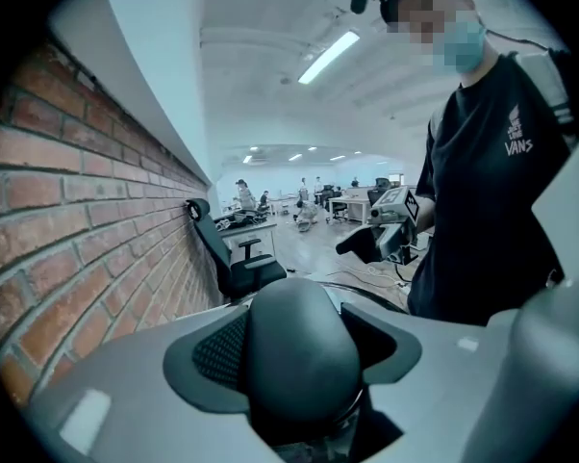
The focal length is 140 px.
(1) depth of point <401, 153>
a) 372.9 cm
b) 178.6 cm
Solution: a
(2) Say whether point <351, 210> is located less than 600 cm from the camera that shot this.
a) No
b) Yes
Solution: b
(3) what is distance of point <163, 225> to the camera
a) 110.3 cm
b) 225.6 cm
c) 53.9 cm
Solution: c
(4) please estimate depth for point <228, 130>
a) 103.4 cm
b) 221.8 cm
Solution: b
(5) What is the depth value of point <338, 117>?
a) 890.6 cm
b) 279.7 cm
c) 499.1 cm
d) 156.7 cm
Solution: b
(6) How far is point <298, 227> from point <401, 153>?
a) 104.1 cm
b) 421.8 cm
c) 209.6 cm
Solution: b
